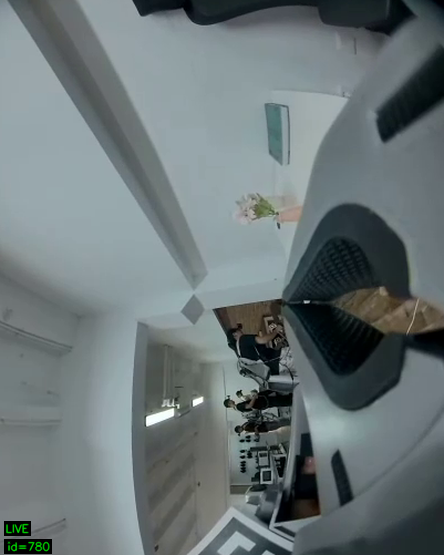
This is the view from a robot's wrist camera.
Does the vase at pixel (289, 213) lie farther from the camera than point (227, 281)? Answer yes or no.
no
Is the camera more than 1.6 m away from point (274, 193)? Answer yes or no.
no
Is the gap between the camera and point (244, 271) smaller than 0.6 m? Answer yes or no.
no
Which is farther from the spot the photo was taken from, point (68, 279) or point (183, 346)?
point (183, 346)
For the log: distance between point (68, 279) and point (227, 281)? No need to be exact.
1.4 m
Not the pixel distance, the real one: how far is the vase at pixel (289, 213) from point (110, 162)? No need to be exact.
0.8 m
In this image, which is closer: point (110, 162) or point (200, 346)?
point (110, 162)
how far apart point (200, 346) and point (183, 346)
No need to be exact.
0.4 m
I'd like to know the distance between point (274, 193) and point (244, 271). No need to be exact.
0.7 m
